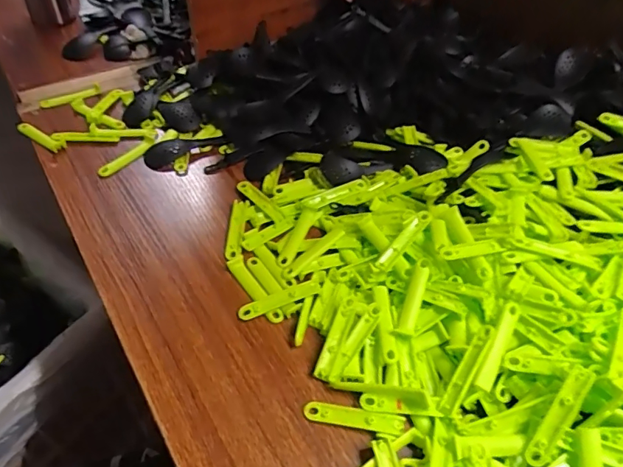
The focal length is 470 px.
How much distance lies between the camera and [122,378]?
784mm

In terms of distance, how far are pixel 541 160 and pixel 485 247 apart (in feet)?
0.523

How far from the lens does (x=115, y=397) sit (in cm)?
78.1

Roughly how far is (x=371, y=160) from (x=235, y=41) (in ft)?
0.920

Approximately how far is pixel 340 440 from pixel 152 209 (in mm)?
302

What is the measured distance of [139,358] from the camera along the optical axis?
0.384 metres

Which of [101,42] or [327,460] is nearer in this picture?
[327,460]

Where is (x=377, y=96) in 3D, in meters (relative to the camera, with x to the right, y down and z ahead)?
(0.087, -0.182, 0.624)

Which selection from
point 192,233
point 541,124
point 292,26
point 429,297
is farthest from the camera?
point 292,26

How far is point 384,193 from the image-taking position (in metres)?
0.511

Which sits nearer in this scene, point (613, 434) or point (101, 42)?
point (613, 434)

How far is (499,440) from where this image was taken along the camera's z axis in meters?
0.340

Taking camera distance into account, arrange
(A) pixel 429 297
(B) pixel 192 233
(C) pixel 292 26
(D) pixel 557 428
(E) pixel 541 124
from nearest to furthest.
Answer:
(D) pixel 557 428
(A) pixel 429 297
(B) pixel 192 233
(E) pixel 541 124
(C) pixel 292 26

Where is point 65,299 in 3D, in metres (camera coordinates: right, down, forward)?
(-0.364, 0.098, 0.699)

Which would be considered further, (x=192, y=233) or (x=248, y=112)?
(x=248, y=112)

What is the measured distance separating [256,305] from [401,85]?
0.367m

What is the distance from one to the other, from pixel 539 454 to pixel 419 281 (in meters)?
0.155

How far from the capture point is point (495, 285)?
40.3 cm

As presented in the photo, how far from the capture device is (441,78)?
0.614 m

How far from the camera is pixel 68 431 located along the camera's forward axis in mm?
690

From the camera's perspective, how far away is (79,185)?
0.520 meters

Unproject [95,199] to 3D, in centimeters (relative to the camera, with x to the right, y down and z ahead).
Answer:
(-23.1, -3.7, 50.4)

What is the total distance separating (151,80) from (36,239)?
299mm
